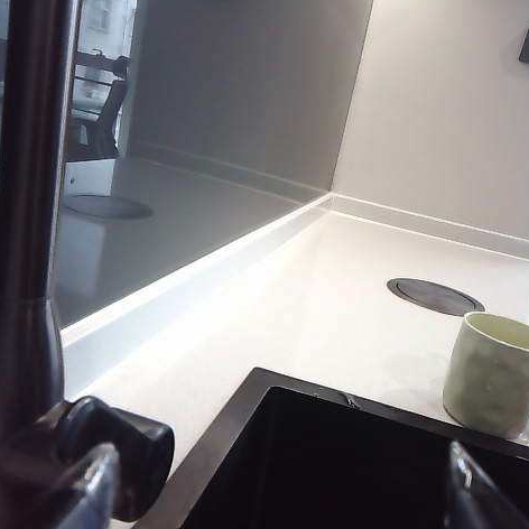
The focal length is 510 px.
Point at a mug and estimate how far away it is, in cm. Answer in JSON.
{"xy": [502, 358], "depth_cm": 45.4}
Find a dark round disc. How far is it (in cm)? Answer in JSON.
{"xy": [103, 206], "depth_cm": 41.5}
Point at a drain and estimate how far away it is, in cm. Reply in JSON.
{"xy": [445, 299], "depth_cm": 86.3}
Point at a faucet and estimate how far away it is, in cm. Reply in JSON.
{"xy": [66, 483], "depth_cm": 8.3}
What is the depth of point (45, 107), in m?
0.20
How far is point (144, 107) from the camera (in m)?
0.44
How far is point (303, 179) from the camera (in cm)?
106.2
